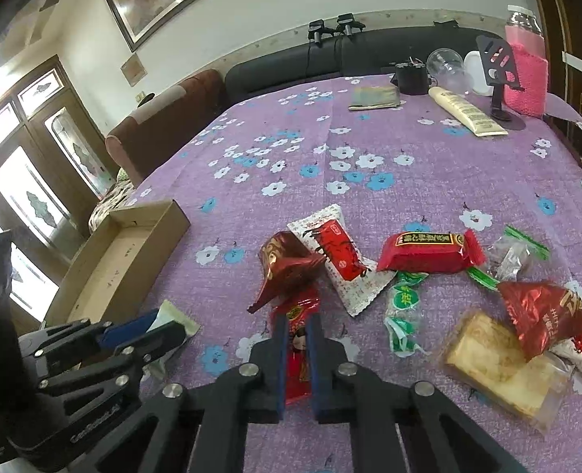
Find the difference in distance from the camera, point (375, 204) versus point (339, 226). Answer in centimeters. Roughly is fine. approx. 3cm
depth check: point (360, 255) vs point (137, 273), which is farther point (137, 273)
closer one? point (110, 180) / point (207, 381) point (207, 381)
Point (489, 356) is how far from the camera? Answer in centimeters. Roughly is fine. approx. 8cm
